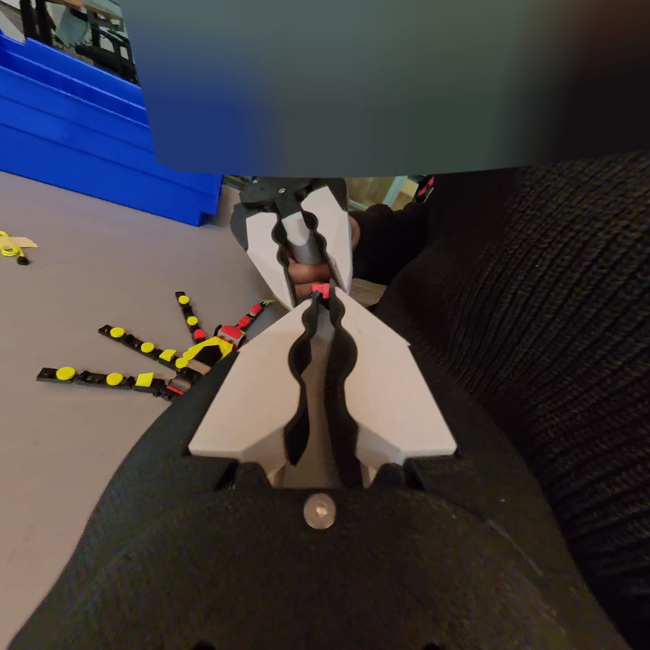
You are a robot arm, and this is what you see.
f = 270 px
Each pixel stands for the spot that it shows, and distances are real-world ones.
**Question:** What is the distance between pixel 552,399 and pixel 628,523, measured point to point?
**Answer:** 4.5 cm

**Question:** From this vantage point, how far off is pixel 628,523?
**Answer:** 9.3 cm

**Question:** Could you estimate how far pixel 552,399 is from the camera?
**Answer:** 12.1 cm

